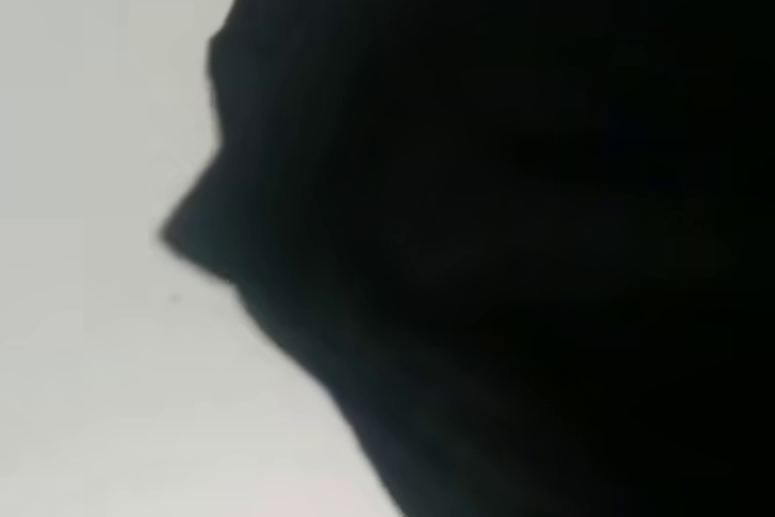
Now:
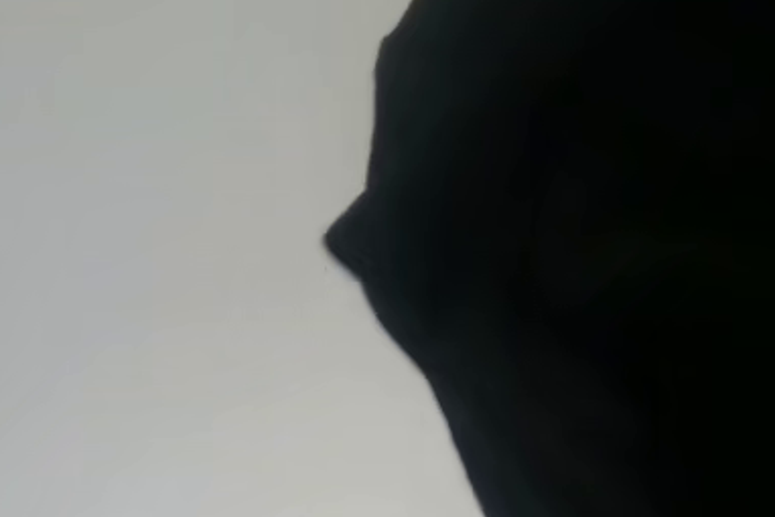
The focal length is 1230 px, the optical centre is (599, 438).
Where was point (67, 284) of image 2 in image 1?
out of view
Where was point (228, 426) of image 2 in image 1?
[44, 484]
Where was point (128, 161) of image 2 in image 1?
out of view
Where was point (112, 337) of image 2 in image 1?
out of view
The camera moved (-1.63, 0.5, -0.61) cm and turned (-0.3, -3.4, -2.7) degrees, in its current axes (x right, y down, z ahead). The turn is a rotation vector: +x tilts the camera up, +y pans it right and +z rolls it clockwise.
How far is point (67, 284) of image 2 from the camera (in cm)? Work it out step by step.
In image 1: out of view, so can't triangulate
Estimated depth ~ 24.6 cm
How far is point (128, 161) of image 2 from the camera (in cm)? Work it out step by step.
In image 1: out of view, so can't triangulate
Estimated depth ~ 23.4 cm
